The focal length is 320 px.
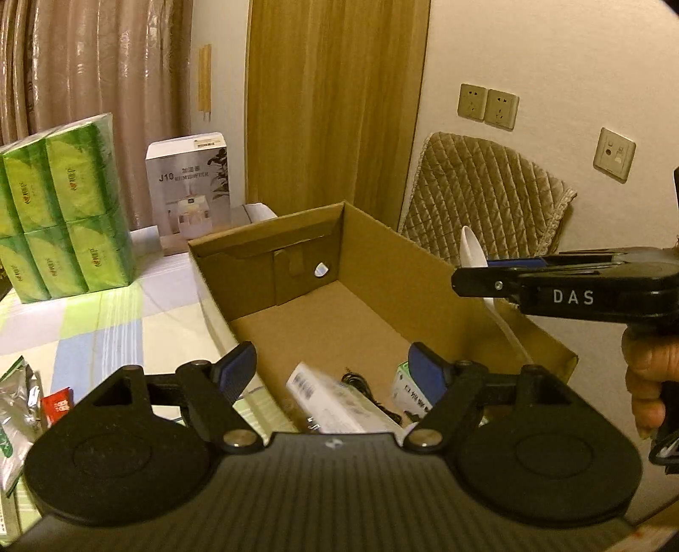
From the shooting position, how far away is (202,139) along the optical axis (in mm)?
468

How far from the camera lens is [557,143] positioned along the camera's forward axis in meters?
0.52

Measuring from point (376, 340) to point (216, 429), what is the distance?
1.132 ft

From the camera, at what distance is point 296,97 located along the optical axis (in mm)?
617

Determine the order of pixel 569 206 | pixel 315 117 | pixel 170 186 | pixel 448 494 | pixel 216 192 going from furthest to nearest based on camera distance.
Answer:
1. pixel 315 117
2. pixel 569 206
3. pixel 216 192
4. pixel 170 186
5. pixel 448 494

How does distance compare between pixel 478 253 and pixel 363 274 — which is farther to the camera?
pixel 363 274

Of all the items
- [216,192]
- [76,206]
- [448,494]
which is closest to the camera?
[448,494]

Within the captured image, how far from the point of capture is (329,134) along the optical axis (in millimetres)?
715

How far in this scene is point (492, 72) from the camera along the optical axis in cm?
58.6

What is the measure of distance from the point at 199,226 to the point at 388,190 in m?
0.60

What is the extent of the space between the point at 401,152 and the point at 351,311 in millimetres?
621

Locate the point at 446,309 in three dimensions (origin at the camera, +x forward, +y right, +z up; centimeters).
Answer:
(32.2, 12.0, -4.2)

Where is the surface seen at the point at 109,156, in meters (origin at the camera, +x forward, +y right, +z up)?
(0.342, -0.315, 0.160)

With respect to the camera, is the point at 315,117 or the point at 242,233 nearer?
the point at 242,233

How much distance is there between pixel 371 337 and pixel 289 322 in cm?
10.9

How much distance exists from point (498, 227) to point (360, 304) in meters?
0.42

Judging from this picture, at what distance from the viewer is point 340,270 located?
1.565ft

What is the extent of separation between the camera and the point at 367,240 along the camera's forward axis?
0.40 metres

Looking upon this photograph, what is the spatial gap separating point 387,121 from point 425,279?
614mm

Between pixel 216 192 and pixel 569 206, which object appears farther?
pixel 569 206

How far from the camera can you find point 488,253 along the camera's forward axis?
0.68 metres

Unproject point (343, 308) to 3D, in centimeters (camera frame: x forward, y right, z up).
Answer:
(43.9, 1.3, -5.3)

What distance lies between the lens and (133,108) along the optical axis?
101.2 cm
